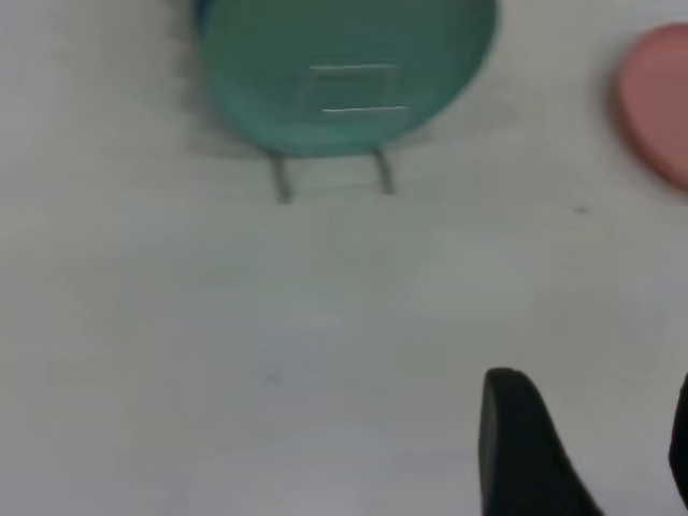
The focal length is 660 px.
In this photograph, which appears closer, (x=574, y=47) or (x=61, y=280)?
(x=61, y=280)

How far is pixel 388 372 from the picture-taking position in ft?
1.29

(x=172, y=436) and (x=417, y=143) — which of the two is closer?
(x=172, y=436)

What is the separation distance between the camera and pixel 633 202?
47.7cm

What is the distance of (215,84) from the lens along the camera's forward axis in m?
0.41

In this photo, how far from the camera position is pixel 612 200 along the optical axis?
47.6cm

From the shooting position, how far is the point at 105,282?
15.97 inches

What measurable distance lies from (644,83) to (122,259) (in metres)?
0.42

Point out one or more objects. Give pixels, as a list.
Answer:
- green plate (344,65)
- rack (355,97)

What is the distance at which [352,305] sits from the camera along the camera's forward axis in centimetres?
41.3

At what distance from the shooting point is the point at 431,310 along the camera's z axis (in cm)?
41.7

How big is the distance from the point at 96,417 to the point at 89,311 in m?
0.07

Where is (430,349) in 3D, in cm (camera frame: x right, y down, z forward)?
(4.8, 5.1, 40.3)

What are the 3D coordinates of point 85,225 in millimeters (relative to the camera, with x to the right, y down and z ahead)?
(-170, -26, 423)

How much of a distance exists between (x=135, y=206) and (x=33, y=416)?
0.14 metres

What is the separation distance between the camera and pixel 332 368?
0.39 metres

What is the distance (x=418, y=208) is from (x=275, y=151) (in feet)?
0.36
